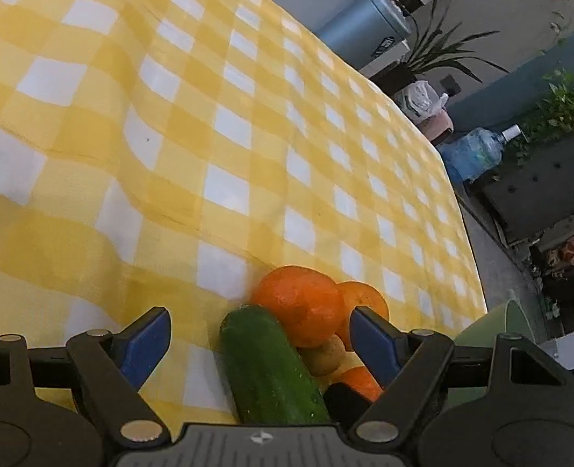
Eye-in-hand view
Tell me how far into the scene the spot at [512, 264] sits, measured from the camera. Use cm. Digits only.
319.9

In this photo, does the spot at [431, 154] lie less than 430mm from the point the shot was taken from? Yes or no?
no

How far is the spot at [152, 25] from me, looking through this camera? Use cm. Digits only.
23.9

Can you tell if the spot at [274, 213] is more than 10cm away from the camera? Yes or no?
yes

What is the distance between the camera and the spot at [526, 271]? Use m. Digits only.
3.778

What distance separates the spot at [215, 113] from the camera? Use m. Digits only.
0.252

